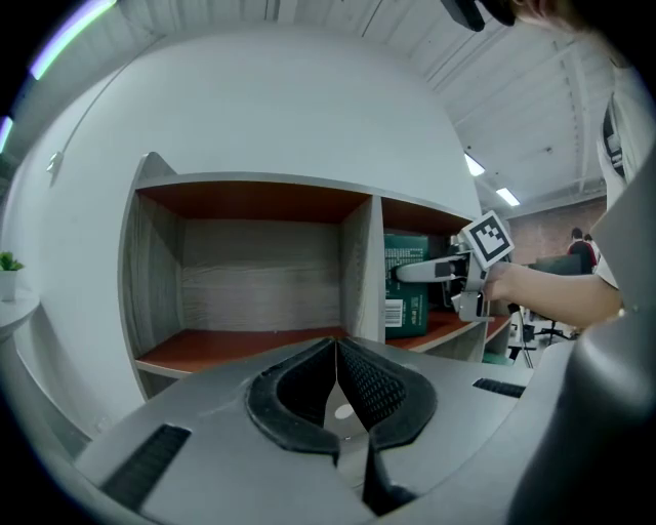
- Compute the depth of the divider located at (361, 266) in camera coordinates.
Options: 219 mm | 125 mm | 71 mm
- 219 mm
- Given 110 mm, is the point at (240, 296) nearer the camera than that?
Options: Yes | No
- No
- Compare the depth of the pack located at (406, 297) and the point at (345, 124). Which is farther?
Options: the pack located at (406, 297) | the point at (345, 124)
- the point at (345, 124)
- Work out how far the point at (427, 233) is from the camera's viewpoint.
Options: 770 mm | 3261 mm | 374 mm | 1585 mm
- 374 mm
